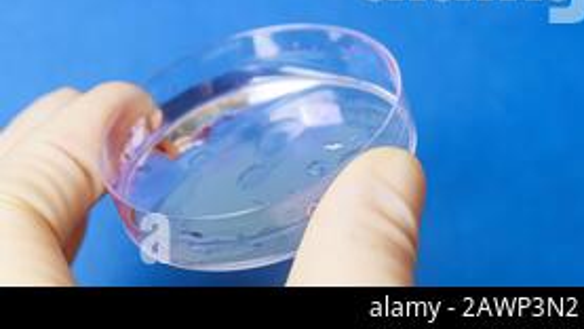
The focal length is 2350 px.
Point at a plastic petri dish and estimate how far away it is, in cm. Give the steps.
Location: (251, 144)
Endpoints: (123, 222), (391, 55)
Apparent span = √((391 - 123)² + (222 - 55)²) = 316 px
Actual span ≈ 6.0 cm
Distance from the camera = focal length · actual span / apparent span = 2350 · 6.0 / 316 = 44.6 cm
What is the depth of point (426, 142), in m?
0.489
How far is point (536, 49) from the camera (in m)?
0.503
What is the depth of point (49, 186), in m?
0.435
